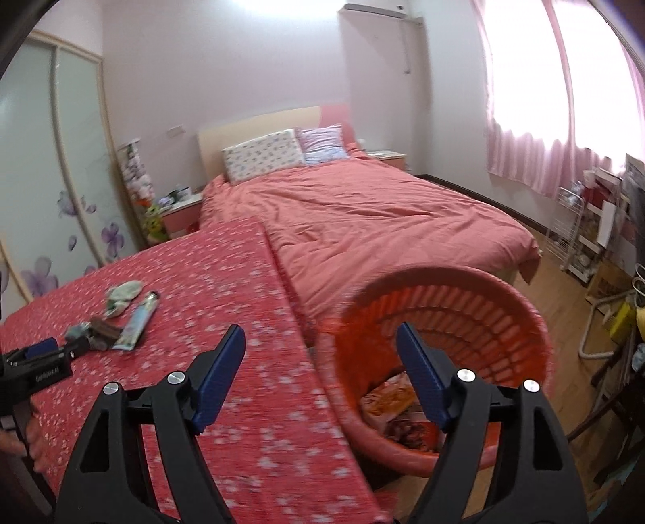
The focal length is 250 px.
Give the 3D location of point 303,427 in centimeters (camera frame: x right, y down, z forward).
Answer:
(-1.6, 13.2, 16.7)

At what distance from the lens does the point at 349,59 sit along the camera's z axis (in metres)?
1.960

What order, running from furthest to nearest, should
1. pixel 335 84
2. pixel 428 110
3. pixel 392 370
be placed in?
pixel 428 110 > pixel 335 84 > pixel 392 370

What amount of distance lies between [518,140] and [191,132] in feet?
9.811

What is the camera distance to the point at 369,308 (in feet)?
1.073

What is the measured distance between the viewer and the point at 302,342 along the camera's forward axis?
24.8 centimetres

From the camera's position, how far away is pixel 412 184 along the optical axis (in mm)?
1418

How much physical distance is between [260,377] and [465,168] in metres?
2.923

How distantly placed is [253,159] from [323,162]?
0.610m

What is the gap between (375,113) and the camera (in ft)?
7.758

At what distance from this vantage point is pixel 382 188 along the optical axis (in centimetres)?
139.1

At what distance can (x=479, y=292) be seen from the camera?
30.3 centimetres

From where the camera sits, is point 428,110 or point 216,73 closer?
point 216,73

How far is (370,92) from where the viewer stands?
222.9 centimetres

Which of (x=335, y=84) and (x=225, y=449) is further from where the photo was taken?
(x=335, y=84)

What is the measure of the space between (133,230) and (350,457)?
2599 mm

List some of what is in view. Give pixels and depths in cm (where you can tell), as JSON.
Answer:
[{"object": "nightstand", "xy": [177, 210], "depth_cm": 179.8}, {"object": "orange basket", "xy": [520, 319], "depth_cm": 24.1}, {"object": "pink cover", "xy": [383, 218], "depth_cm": 105.6}, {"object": "rack", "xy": [572, 234]}]

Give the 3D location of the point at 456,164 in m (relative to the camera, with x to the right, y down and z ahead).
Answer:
(1.545, -1.134, 2.421)
